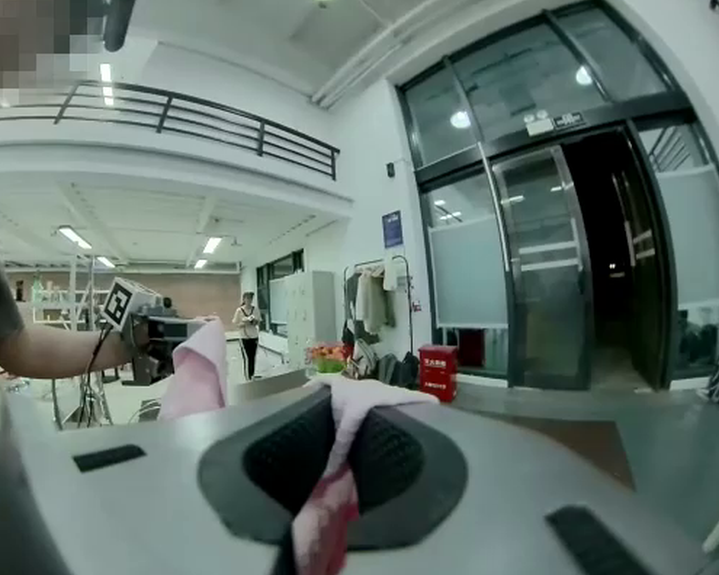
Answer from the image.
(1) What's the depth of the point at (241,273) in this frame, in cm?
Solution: About 633.5 centimetres
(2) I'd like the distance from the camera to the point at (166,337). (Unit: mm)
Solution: About 237 millimetres
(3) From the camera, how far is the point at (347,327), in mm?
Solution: About 3015 millimetres
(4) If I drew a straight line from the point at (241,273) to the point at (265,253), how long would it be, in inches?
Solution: About 55.9 inches
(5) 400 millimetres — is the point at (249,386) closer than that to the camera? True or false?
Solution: False
